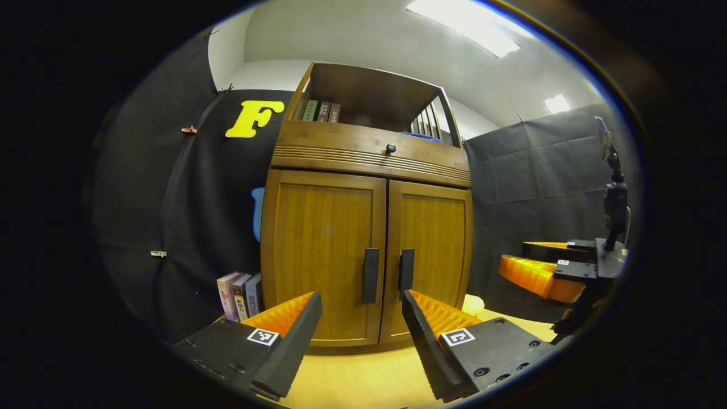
Please tell me the depth of pixel 515,200 as seen from the camera. Reply in plain English.
Answer:
Pixel 515,200 lies at roughly 0.782 meters from the camera.
Please tell me the depth of pixel 378,115 as seen from the camera. Reply in plain English.
Answer:
Pixel 378,115 lies at roughly 0.872 meters from the camera.
Please tell me the depth of pixel 462,239 as seen from the camera. Reply in plain English.
Answer:
Pixel 462,239 lies at roughly 0.475 meters from the camera.
Please tell me the depth of pixel 379,228 as seen from the camera. Reply in plain English.
Answer:
Pixel 379,228 lies at roughly 0.416 meters from the camera.
Please tell me the depth of pixel 441,251 as seen from the camera. Reply in plain English.
Answer:
Pixel 441,251 lies at roughly 0.456 meters from the camera.
Please tell me the depth of pixel 238,281 as seen from the camera. Reply in plain English.
Answer:
Pixel 238,281 lies at roughly 0.432 meters from the camera.
How far off is pixel 341,143 from whoever took this picture? Reply in plain English.
Answer:
In this image, the depth of pixel 341,143 is roughly 0.421 meters.
